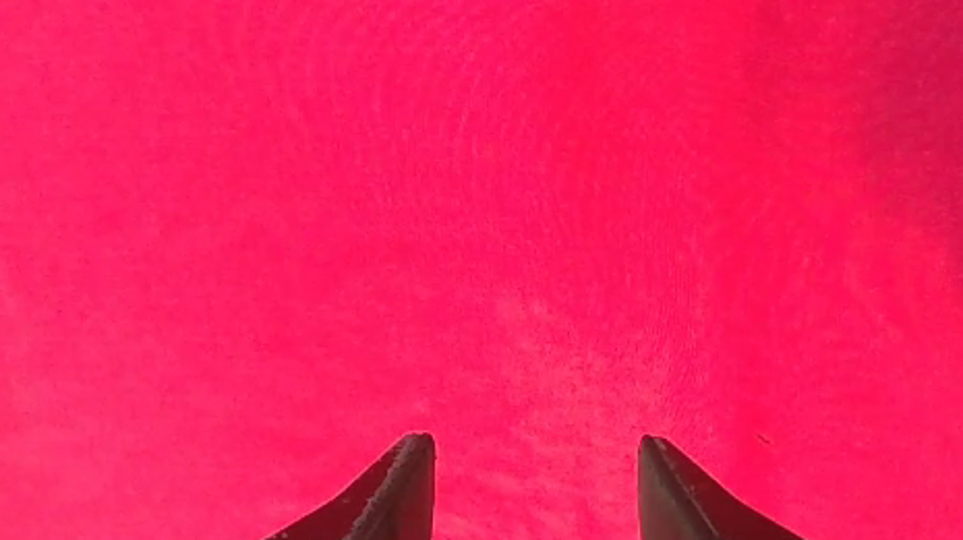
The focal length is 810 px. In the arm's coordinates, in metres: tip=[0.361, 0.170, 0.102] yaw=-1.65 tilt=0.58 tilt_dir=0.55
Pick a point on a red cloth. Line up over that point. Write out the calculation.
Red cloth: at (779, 158)
Where the gripper would land: (651, 298)
Offset right in the image ~ 0.031 m
Offset up in the image ~ 0.041 m
Image right, in the arm's axes = (cos(yaw), sin(yaw)) = (cos(-1.65), sin(-1.65)) = (-0.079, -0.997)
Image up, in the arm's axes = (-sin(yaw), cos(yaw)) = (0.997, -0.079)
Move = offset right * image right + offset up * image up = 0.031 * (-0.079, -0.997) + 0.041 * (0.997, -0.079) = (0.038, -0.034) m
Target = tip + move = (0.361, 0.170) + (0.038, -0.034) = (0.399, 0.136) m
Length of the move = sqrt(0.038**2 + (-0.034)**2) = 0.051 m
Lined up to begin with (within 0.02 m)? 0.051 >= 0.02, so no
